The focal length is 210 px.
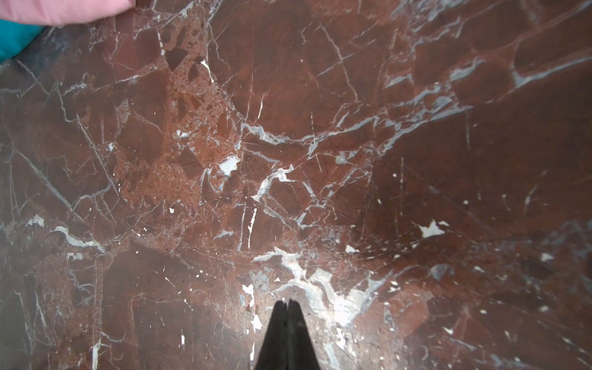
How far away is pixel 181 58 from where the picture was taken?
0.216 meters

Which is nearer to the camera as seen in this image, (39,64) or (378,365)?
(378,365)

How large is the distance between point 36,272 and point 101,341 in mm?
168

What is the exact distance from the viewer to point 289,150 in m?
0.171

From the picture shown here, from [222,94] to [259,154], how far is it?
6.8cm

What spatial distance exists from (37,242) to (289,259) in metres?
0.390

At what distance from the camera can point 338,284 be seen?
15.3 cm

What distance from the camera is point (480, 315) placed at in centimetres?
12.7

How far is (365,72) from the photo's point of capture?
0.512 feet

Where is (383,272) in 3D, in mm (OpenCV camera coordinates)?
(57, 54, 144)

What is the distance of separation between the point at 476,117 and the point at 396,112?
4.2cm

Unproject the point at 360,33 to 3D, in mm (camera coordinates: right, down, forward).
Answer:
(46, -101, 159)

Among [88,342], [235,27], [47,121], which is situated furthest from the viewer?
[47,121]

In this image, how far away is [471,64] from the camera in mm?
136

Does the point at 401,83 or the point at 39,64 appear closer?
the point at 401,83

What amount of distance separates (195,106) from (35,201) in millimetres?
320

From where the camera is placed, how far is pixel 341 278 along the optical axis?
0.499ft

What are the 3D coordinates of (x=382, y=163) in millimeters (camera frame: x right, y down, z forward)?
(57, -13, 148)

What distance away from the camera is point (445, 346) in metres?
0.131

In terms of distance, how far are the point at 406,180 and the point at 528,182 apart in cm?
5.8

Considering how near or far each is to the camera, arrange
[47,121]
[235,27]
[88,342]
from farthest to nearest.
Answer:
1. [47,121]
2. [88,342]
3. [235,27]

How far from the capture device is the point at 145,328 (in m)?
0.210
